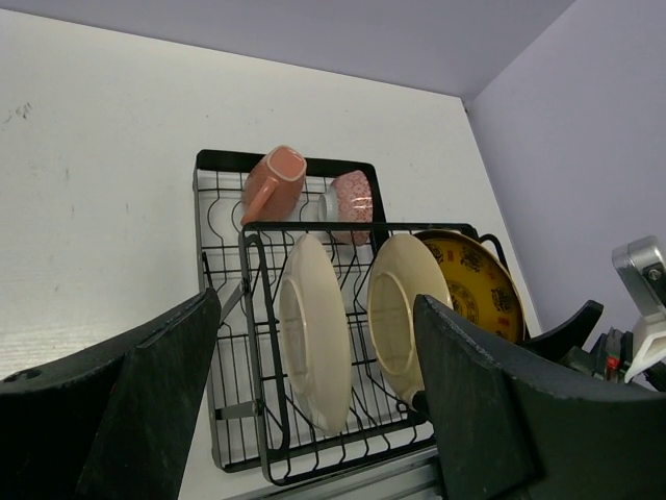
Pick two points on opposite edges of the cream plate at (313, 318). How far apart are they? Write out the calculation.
Actual size ≈ 14.1 cm
Edge pixels: (305, 234), (323, 432)
Size in pixels = √((323 − 305)² + (432 − 234)²) = 199 px
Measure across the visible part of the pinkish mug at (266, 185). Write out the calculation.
Actual size ≈ 7.4 cm
Edge pixels: (247, 179), (298, 196)
Size in pixels = √((298 − 247)² + (196 − 179)²) = 54 px
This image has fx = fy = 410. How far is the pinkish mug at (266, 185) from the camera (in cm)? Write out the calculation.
Depth = focal length × actual size ÷ size in pixels = 410 × 7.4 ÷ 54 = 56.2 cm
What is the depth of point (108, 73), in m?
0.617
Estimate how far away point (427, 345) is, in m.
0.129
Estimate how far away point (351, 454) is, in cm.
55.7
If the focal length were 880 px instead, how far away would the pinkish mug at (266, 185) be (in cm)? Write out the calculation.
Depth = focal length × actual size ÷ size in pixels = 880 × 7.4 ÷ 54 = 120.6 cm
